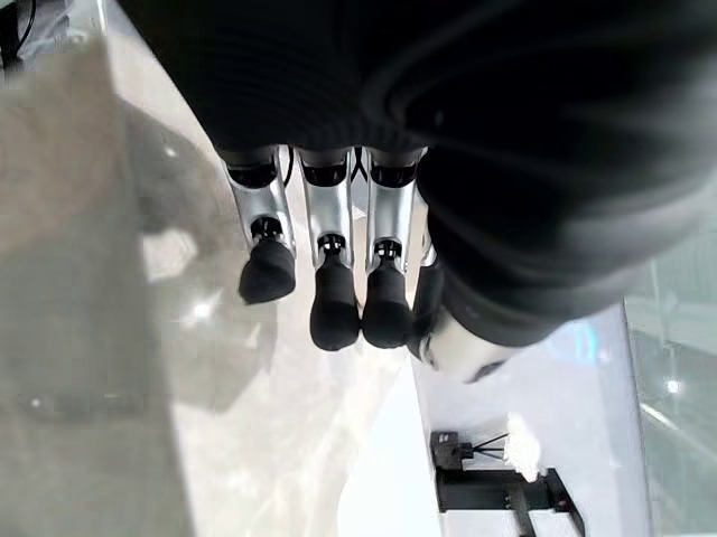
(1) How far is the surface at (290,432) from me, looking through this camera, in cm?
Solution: 19cm
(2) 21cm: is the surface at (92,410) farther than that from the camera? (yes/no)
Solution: No
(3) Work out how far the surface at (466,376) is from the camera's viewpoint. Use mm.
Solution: 123mm
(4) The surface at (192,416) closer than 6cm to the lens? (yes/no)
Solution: No
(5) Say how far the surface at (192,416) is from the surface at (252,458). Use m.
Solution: 0.04m
